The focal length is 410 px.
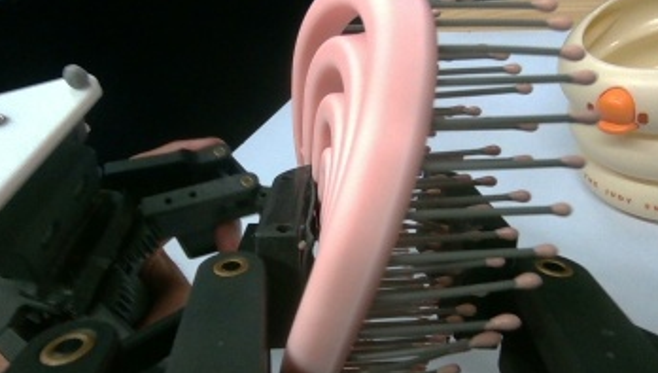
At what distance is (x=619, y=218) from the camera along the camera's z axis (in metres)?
0.238

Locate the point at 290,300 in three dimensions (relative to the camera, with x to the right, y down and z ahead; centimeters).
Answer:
(-0.7, 2.1, 7.8)

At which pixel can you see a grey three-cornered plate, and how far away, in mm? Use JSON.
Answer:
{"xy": [2, 146], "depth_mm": 125}

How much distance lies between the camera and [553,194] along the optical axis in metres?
0.271

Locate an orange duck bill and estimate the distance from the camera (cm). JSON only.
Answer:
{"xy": [617, 108], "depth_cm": 18.1}

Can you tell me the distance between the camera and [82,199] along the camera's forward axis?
0.517 feet

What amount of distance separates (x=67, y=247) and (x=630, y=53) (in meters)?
0.299

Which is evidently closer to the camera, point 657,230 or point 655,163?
point 655,163

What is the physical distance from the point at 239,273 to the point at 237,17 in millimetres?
1172

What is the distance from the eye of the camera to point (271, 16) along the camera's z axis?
117.6cm

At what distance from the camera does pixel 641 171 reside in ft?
0.657

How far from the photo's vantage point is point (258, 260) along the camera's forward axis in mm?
73

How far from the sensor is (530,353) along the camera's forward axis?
0.067 metres

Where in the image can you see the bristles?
[494, 180]

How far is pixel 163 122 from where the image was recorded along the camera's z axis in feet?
3.484

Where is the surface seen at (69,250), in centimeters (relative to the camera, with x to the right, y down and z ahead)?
(-9.7, 2.4, 15.2)

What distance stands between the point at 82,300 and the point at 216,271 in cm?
10.3

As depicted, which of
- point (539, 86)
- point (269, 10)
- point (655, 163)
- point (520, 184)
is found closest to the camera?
point (655, 163)

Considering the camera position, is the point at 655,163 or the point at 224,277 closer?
the point at 224,277
